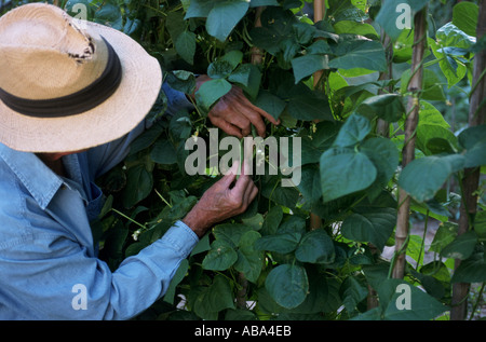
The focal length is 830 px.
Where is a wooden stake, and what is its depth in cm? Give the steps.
Position in the image: (409, 140)
Edge pixels: (396, 276), (422, 9)
Size in pixels = sqrt((422 - 396)**2 + (276 - 9)**2) = 268 px
Physical size ~ 51.7 cm
Depth = focal length * physical size / size in pixels = 830 * 51.7 / 268 = 160.1 cm
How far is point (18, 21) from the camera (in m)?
1.647
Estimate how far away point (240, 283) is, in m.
1.906
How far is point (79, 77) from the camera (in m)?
1.624
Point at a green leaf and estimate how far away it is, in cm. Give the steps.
Position in the image: (429, 175)
Edge pixels: (403, 188), (463, 156)
Size in pixels = sqrt((463 - 403)**2 + (188 - 156)**2) = 68 px
Physical size ~ 12.0 cm
Depth = focal length * physical size / size in pixels = 830 * 12.0 / 68 = 146.5 cm
